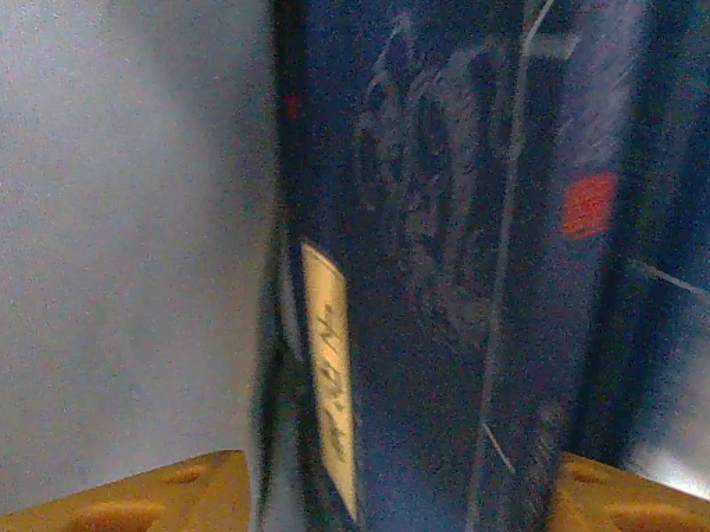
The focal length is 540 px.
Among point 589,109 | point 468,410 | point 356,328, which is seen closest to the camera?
point 589,109

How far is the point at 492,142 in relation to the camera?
0.066m

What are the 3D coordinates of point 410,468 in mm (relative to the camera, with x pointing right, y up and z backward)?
(10, -37, -99)

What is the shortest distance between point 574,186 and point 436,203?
2.3 cm

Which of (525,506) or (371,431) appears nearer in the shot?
(525,506)

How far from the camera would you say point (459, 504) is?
86mm

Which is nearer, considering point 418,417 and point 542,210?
point 542,210

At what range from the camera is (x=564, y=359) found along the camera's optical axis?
0.067 m

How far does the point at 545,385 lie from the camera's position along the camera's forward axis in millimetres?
68

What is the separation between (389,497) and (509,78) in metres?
0.085

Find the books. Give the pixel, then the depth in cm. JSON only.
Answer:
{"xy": [441, 268], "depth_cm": 8.0}

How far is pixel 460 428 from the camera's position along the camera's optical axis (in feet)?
0.268

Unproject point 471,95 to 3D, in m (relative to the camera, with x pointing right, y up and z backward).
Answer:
(0.015, 0.021, -0.067)

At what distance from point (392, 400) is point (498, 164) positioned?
53 millimetres

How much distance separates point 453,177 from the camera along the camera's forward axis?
0.241 feet

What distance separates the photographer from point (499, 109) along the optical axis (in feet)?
0.209

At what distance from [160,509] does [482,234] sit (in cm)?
5.6

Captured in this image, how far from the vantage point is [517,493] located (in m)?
0.072
